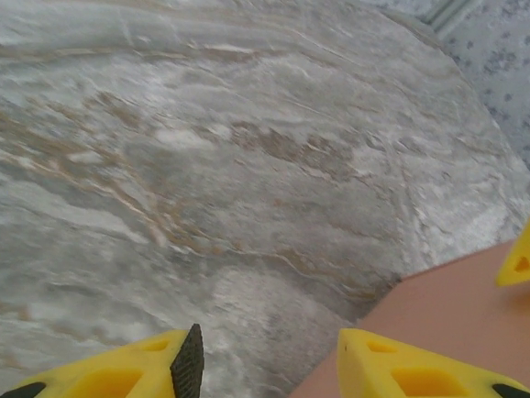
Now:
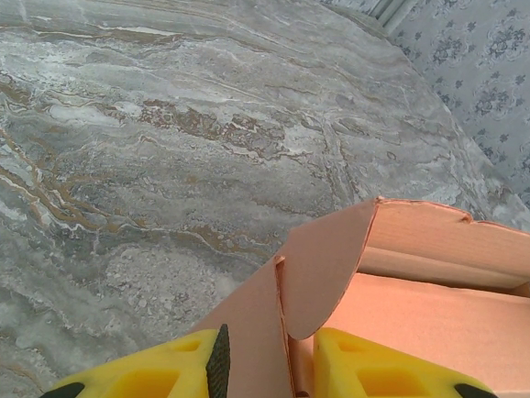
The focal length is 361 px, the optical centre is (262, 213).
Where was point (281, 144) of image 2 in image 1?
[350, 165]
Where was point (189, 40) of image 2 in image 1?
[266, 57]
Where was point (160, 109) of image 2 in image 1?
[246, 131]
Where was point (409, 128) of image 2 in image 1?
[461, 146]
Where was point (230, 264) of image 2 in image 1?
[313, 286]
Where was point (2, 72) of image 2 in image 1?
[115, 97]
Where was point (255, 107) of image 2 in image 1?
[326, 127]
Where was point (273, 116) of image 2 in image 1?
[342, 136]
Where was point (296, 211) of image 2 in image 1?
[365, 234]
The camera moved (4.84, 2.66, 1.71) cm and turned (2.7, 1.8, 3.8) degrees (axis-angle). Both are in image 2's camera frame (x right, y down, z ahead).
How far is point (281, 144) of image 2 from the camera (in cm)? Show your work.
In image 1: (350, 165)
Lens distortion: small
With the camera's turn undone = (350, 165) rotated by (-2.7, -1.8, -3.8) degrees = (335, 177)
Parallax in x = 335 - 281 = 54 px
Pixels from centre = 335 - 262 = 73 px
Depth = (focal length * move right - pixels from centre * move ahead) / parallax = (361 * 4.84 - 73 * 1.71) / 54 = (1747.24 - 124.83) / 54 = 1622.41 / 54 = 30.0 cm
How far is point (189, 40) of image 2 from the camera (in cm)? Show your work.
In image 1: (266, 57)
Lens distortion: small
With the camera's turn undone = (266, 57) rotated by (-2.7, -1.8, -3.8) degrees = (245, 77)
Parallax in x = 245 - 189 = 56 px
Pixels from centre = 245 - 262 = -17 px
Depth = (focal length * move right - pixels from centre * move ahead) / parallax = (361 * 4.84 - (-17) * 1.71) / 56 = (1747.24 - (-29.07)) / 56 = 1776.31 / 56 = 31.7 cm
